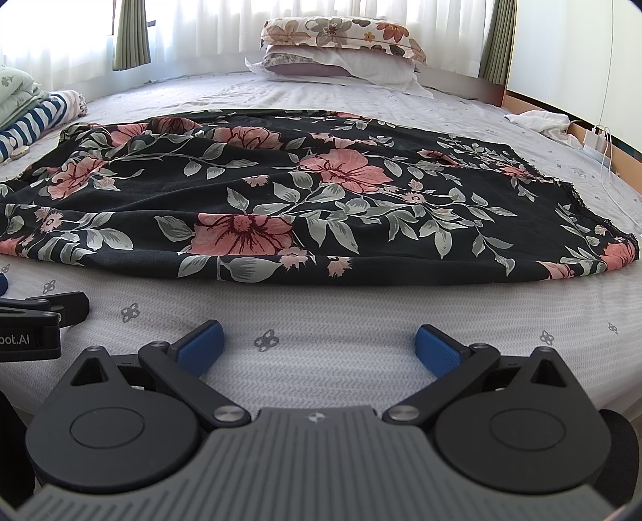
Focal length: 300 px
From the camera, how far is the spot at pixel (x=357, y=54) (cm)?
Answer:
103.7 cm.
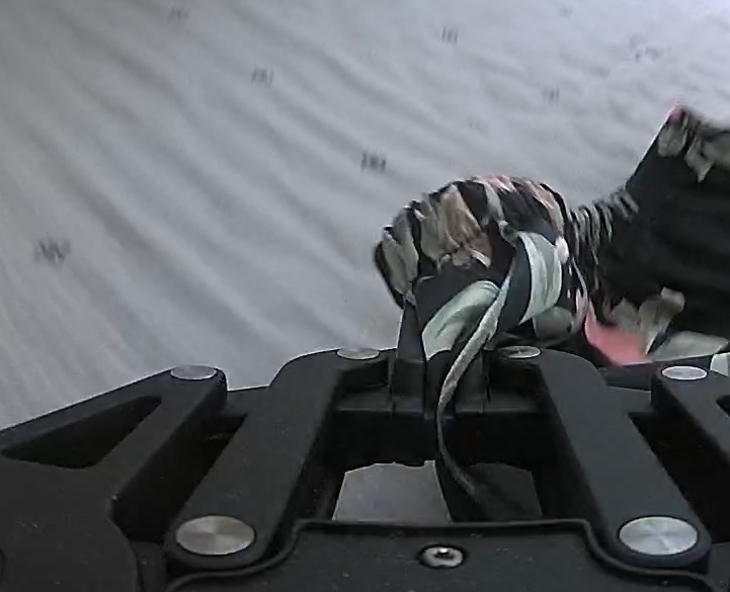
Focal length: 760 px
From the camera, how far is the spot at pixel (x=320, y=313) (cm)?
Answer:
26.7 cm.
